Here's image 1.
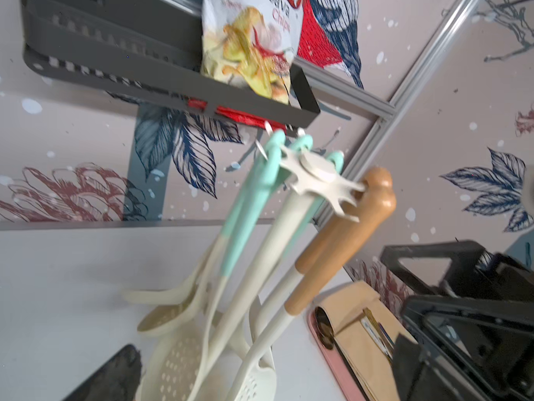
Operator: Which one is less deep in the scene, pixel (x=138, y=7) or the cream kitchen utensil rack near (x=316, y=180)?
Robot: the cream kitchen utensil rack near (x=316, y=180)
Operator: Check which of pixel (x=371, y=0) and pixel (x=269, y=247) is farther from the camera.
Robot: pixel (x=371, y=0)
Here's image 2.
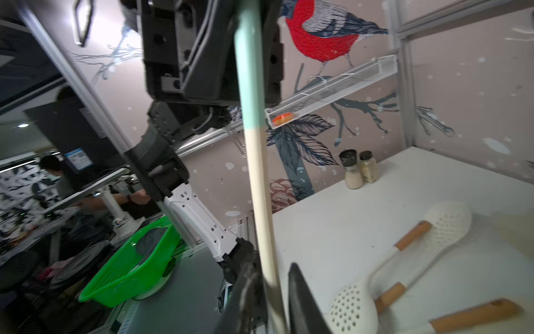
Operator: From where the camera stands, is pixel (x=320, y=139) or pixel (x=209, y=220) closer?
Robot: pixel (x=209, y=220)
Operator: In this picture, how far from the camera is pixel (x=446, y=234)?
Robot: about 40.9 cm
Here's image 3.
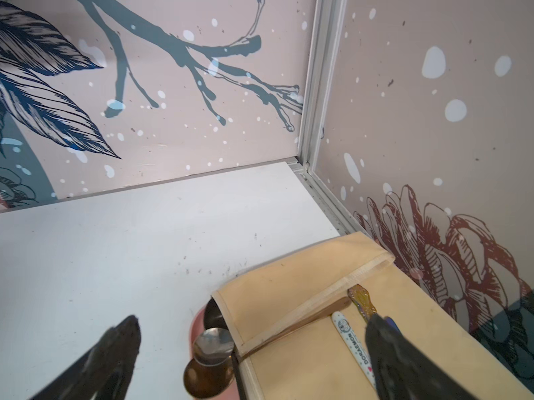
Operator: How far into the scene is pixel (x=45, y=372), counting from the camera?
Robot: about 22.3 cm
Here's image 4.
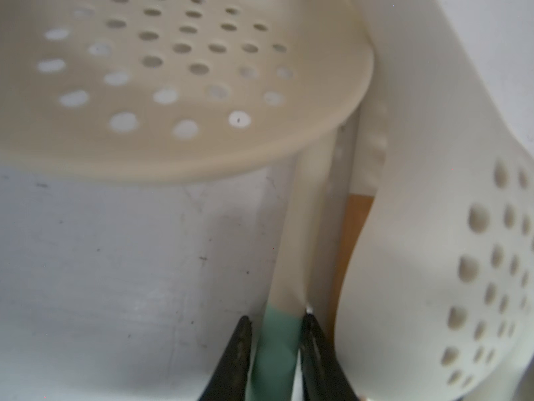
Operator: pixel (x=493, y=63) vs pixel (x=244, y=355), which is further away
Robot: pixel (x=493, y=63)
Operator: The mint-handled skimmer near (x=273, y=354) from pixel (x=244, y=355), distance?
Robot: about 1.3 cm
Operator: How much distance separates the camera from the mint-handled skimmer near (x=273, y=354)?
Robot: about 8.1 cm
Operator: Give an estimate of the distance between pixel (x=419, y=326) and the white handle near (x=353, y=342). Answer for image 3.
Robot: about 8.2 cm
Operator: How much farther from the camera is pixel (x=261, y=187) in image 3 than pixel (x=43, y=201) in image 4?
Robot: 39.1 cm
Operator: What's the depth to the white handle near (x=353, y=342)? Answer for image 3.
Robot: about 26.2 cm
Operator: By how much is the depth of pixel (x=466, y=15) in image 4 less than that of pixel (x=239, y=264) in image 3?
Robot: 23.9 cm
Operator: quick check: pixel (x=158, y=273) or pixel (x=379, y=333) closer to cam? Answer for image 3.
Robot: pixel (x=379, y=333)
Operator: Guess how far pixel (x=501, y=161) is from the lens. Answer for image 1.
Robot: about 59.0 cm
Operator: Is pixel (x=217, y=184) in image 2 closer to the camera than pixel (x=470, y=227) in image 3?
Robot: no
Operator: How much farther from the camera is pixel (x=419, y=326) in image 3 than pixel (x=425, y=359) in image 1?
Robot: 19.6 cm
